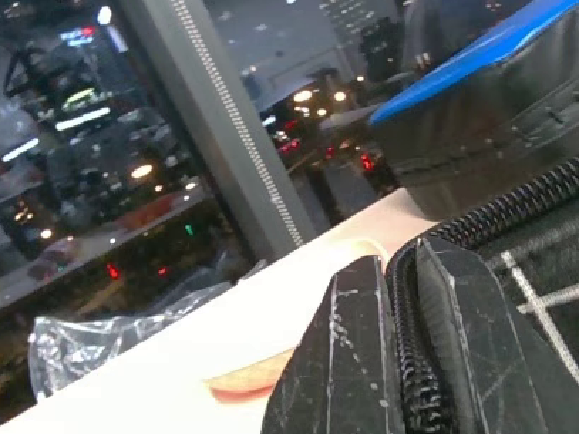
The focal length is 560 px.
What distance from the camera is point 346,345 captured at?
0.220ft

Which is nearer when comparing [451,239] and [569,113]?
[451,239]

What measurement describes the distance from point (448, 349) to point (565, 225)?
0.045 metres

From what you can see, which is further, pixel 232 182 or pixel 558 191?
pixel 232 182

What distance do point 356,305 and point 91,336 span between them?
83.0 centimetres

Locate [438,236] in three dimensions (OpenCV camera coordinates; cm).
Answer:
(2.6, 0.4, 9.5)

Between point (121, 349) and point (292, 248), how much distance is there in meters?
0.284

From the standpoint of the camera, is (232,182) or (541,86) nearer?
(541,86)

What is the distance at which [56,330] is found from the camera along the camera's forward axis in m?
0.831

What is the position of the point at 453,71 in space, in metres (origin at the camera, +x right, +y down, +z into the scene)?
(0.109, -0.096, 0.367)

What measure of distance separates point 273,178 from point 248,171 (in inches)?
1.51

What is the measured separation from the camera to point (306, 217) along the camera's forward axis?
0.840 meters

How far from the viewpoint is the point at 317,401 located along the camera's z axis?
2.39 inches

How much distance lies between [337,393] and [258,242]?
0.806 m

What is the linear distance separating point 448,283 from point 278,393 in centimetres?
2.6

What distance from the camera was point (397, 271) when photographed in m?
0.089

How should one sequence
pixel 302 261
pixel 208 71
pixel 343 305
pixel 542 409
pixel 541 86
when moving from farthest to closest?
pixel 208 71 > pixel 302 261 > pixel 541 86 > pixel 343 305 > pixel 542 409

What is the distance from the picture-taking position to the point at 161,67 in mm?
787

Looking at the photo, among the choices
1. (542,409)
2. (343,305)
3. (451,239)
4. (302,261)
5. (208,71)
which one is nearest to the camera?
(542,409)

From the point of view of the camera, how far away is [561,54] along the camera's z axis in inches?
13.41

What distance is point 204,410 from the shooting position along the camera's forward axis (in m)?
0.350

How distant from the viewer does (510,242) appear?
9.6 cm

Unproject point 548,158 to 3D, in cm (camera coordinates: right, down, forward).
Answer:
(16.5, -3.7, 34.3)
